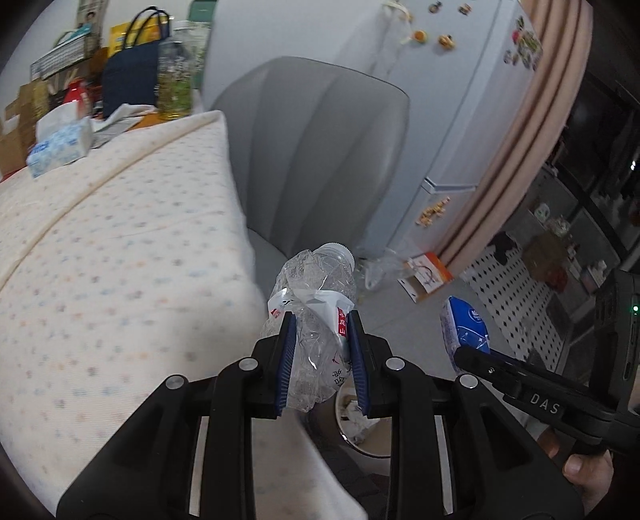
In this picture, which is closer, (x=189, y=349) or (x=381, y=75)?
(x=189, y=349)

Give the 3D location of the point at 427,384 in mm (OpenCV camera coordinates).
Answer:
(34, 40, 65)

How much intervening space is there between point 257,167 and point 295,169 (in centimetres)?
10.6

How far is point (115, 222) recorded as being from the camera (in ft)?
0.654

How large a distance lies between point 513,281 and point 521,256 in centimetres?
63.2

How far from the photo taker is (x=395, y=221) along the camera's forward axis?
1041mm

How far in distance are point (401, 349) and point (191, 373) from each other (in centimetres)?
103.7

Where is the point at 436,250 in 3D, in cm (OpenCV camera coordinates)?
(69.1, -3.7, 134.8)

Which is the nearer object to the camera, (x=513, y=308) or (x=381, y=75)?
(x=381, y=75)

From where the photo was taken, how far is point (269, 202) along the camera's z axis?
593mm

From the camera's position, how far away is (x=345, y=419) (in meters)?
0.595

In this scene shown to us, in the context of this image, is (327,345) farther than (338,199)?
No

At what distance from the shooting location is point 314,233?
19.72 inches

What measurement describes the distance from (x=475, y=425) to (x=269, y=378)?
65 mm

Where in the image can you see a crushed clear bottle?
(315, 296)

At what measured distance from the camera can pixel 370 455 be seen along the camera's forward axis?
14.26 inches

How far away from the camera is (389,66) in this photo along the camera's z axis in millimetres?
711

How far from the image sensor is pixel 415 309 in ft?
3.862
